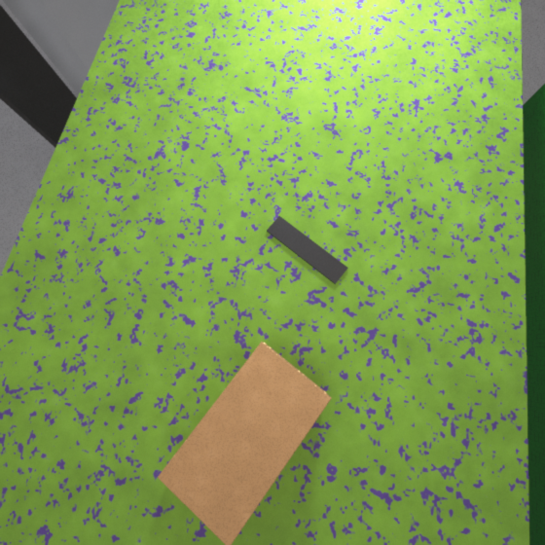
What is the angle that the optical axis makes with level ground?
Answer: 75°
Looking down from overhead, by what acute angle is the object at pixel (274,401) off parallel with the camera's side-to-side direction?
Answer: 52°
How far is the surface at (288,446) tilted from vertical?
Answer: 90°
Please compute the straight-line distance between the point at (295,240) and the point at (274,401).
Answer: 0.21 meters
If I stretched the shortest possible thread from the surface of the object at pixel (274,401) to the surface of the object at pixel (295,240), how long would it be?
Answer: 0.12 meters
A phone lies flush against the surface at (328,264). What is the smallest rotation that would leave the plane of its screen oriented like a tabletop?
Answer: 0°
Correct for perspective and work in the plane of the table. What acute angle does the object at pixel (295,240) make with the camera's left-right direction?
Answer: 40°
